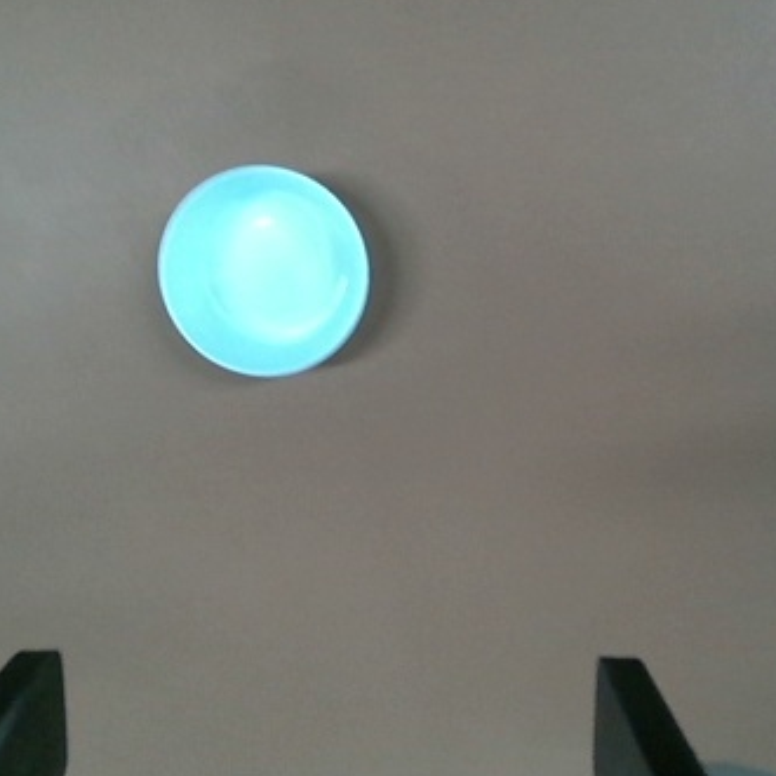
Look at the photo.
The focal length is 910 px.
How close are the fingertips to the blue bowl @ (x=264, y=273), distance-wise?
0.418 m, roughly.
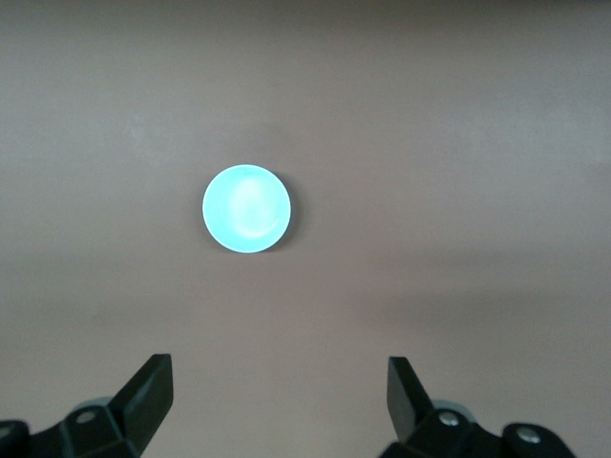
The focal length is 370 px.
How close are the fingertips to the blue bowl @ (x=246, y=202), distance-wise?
0.399 m, roughly.
